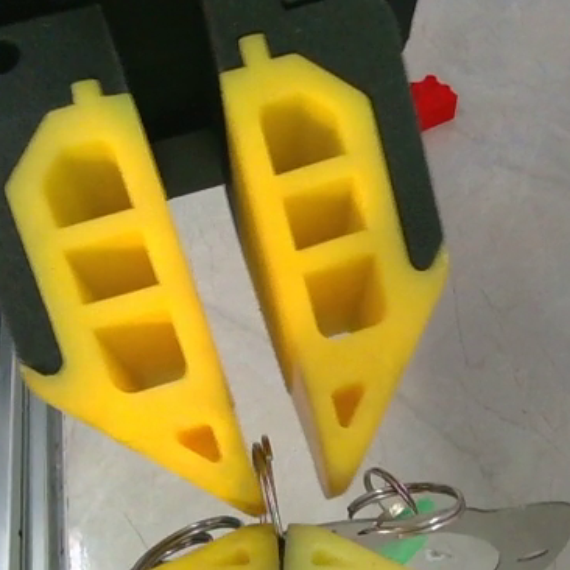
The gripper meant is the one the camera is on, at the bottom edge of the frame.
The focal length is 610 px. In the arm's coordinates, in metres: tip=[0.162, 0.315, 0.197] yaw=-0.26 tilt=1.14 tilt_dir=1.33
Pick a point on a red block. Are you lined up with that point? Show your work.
Red block: pixel (436, 102)
Where the gripper would land if it went straight down: below the image
Offset right in the image ≈ 0.111 m
Offset up in the image ≈ 0.376 m
Image right, in the arm's axes = (cos(yaw), sin(yaw)) = (cos(-0.26), sin(-0.26)) = (0.966, -0.257)
Image up, in the arm's axes = (-sin(yaw), cos(yaw)) = (0.257, 0.966)
Move = offset right · image right + offset up · image up = 0.111 · (0.966, -0.257) + 0.376 · (0.257, 0.966) = (0.204, 0.335) m
New position = tip + move = (0.162, 0.315) + (0.204, 0.335) = (0.366, 0.650) m
Distance to move = √(0.204² + 0.335²) = 0.392 m
Lined up (within 0.02 m)? 0.392 ≥ 0.02, so no
